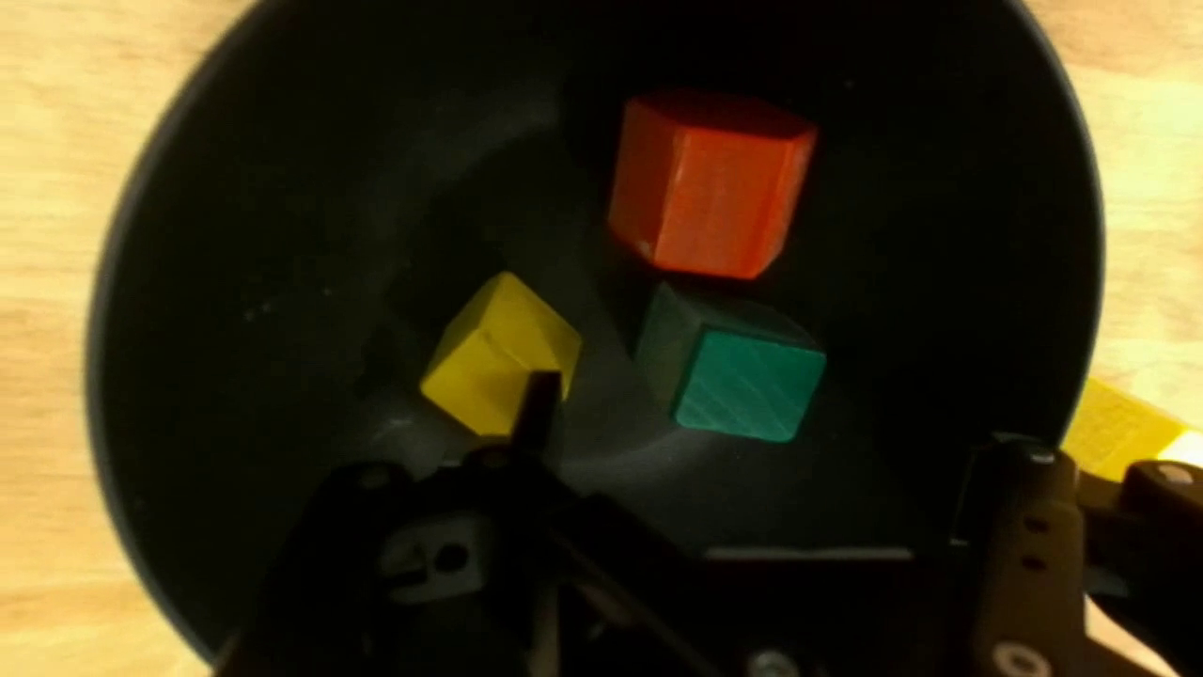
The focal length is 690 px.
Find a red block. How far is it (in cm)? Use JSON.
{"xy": [716, 149], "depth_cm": 12.4}
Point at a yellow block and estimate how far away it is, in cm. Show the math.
Location: (507, 337)
Edges: (457, 418), (552, 309)
Size in pixels = √((552 - 457)² + (418 - 309)²) = 145 px
True size ≈ 3.4 cm
Distance from the camera = focal length · true size / size in pixels = 690 · 3.4 / 145 = 16.2 cm
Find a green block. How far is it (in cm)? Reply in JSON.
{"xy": [733, 363], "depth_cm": 14.7}
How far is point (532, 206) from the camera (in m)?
0.159
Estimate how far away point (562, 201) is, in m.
0.160
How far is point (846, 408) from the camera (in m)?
0.175
